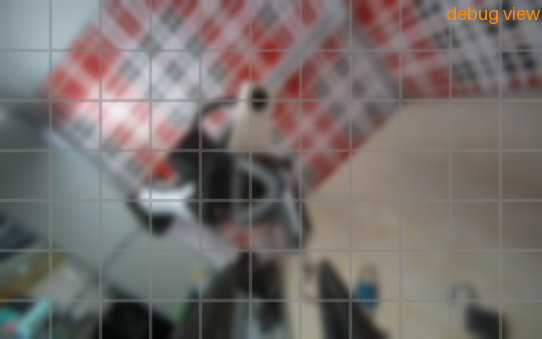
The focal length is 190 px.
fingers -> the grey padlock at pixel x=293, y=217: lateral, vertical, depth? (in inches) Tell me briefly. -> Estimate: 0.5 in to the right, 0.4 in up and 1.0 in forward.
